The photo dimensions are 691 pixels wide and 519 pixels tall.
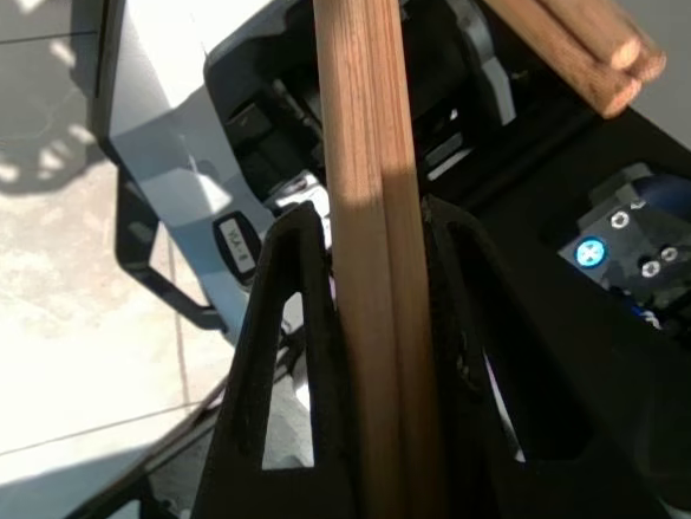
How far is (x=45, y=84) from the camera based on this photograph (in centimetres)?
74.7

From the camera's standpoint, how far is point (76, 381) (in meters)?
1.008

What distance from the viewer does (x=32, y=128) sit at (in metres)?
0.768

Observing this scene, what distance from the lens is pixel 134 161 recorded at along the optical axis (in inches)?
22.85

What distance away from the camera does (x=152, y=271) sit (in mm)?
679

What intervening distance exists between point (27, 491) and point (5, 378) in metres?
0.245

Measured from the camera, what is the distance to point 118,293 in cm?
94.6

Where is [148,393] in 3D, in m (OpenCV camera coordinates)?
(-0.287, 0.193, 1.083)

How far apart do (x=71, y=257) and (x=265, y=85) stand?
16.74 inches

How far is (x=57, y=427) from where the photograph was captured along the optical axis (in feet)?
3.430

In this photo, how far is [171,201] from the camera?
606 mm

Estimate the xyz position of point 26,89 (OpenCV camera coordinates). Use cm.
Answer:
(-31.9, -16.9, 74.3)

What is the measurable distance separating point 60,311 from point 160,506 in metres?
0.566

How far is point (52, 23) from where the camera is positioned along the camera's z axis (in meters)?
0.714

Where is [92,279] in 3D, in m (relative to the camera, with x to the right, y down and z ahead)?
(-0.311, 0.025, 0.916)
